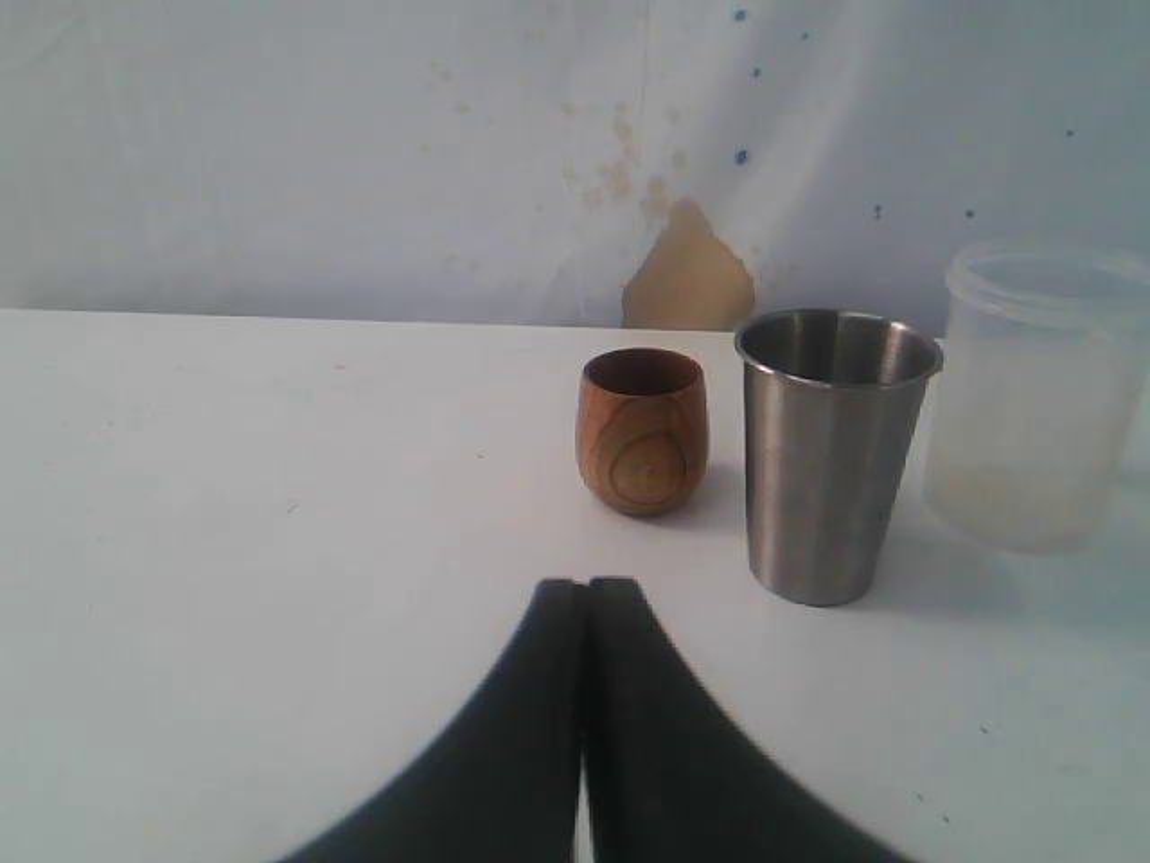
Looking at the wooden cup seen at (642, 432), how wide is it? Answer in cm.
I'd put it at 7.1 centimetres.
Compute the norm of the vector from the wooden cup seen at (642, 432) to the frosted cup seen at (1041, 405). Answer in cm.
About 19.2 centimetres, straight-line.
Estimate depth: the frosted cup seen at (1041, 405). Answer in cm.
Looks like 42.9 centimetres.
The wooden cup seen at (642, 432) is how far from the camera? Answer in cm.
The depth is 46.0 centimetres.
